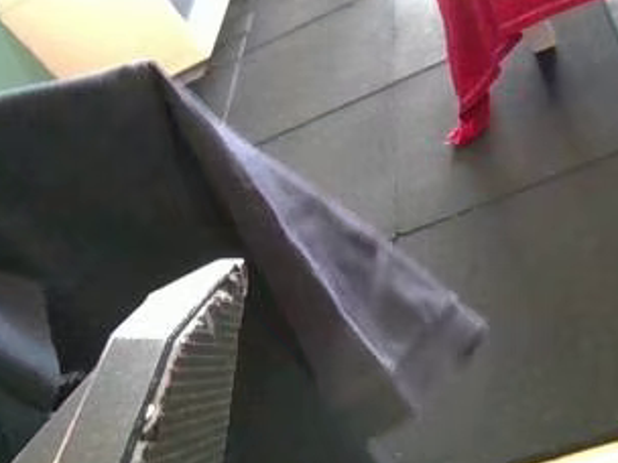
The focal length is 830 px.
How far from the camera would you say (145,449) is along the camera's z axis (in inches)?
3.11

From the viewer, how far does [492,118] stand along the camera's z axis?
1434 millimetres

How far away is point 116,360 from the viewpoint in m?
0.089

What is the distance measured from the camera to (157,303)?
10.1 centimetres

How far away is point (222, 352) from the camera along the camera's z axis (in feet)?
0.318

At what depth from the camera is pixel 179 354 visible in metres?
0.087

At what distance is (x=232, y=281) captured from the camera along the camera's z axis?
0.104m
